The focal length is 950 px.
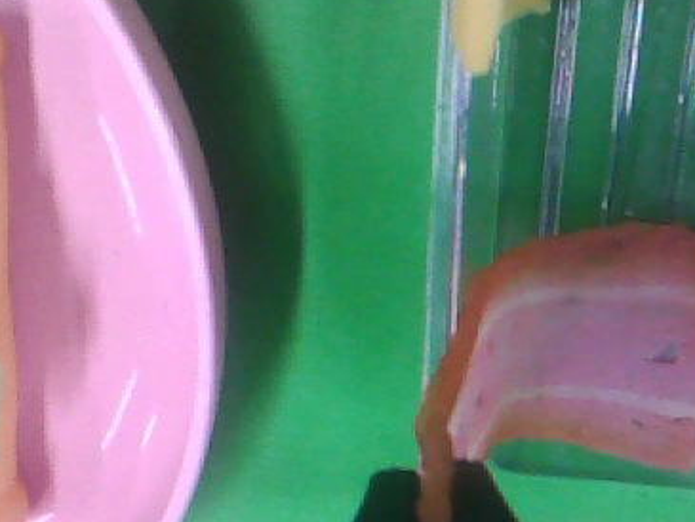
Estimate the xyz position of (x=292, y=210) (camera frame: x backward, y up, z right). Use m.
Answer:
(-0.187, 0.010, -0.011)

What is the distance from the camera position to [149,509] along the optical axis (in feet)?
0.614

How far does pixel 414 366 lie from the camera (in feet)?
0.633

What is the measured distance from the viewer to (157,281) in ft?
0.617

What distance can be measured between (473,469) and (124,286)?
0.329 feet

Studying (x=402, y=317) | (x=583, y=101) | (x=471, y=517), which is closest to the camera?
(x=471, y=517)

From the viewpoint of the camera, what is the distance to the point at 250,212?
0.189 metres

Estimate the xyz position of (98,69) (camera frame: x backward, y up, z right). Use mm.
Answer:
(-177, 34, -45)

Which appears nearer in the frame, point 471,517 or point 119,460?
point 471,517

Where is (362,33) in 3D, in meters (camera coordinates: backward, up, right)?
(-0.175, 0.041, 0.003)

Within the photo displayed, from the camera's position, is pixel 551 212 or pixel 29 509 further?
pixel 29 509

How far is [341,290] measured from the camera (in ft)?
0.626

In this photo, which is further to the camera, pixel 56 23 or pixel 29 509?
pixel 29 509

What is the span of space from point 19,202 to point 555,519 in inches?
4.95

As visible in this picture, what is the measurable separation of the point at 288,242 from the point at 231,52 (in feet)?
0.123

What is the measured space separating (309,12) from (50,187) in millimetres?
61

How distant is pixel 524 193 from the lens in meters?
0.176

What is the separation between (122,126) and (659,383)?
11.1cm

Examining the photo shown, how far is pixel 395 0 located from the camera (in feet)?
0.564

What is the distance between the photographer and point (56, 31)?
178mm

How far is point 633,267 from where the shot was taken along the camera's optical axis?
0.171 meters

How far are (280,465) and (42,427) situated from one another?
0.166ft

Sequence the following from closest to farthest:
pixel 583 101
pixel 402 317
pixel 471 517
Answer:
pixel 471 517
pixel 583 101
pixel 402 317
